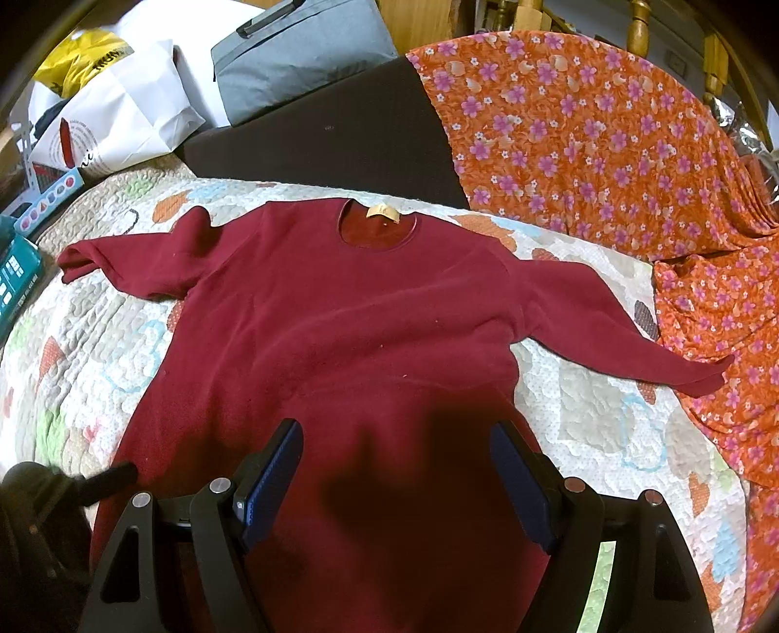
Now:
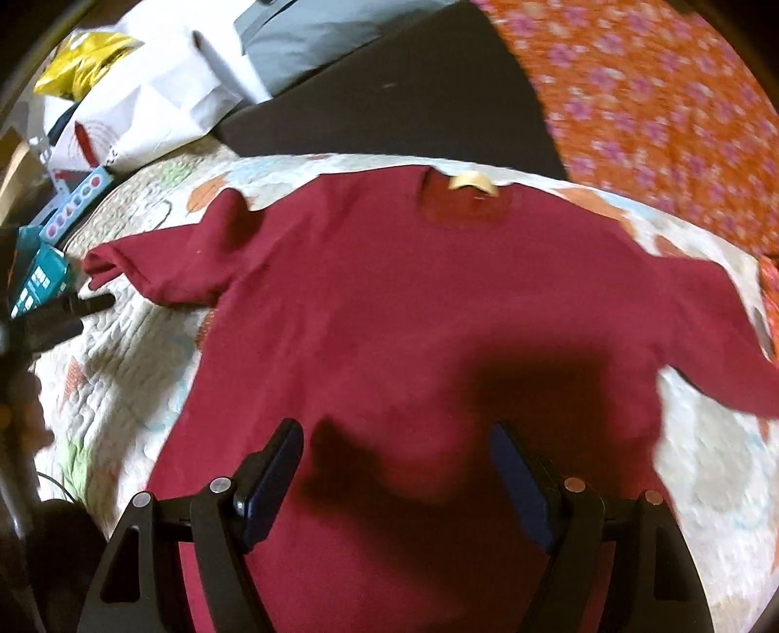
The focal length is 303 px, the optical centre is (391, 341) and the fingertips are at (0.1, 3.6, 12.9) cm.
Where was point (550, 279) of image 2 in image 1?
[429, 281]
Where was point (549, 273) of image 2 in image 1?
[433, 277]
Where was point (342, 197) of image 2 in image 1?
[283, 221]
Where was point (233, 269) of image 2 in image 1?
[200, 271]
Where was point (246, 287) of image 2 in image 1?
[208, 284]
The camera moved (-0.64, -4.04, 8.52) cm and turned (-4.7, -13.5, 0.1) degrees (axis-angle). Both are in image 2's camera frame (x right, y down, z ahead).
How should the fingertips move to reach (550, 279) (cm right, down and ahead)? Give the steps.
Same point in image 1: (429, 281)
Lens distortion: too large to triangulate
Depth by eye ≈ 19.0 cm
Right of the camera ≈ 11.2 cm
Down from the camera ≈ -4.4 cm
From the fingertips = (right, down, depth) - fingertips = (11.2, -4.4, 19.0) - (0.1, 3.6, 12.9) = (11.1, -8.0, 6.1) cm
Between the fingers? no
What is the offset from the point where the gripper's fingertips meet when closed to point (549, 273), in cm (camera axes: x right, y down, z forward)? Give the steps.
Same point in image 1: (433, 277)
Lens distortion: too large to triangulate
Depth by eye ≈ 19.8 cm
Right of the camera ≈ 11.7 cm
Down from the camera ≈ -5.0 cm
From the fingertips = (right, down, depth) - fingertips = (11.7, -5.0, 19.8) - (0.1, 3.6, 12.9) = (11.6, -8.6, 6.9) cm
Between the fingers? no
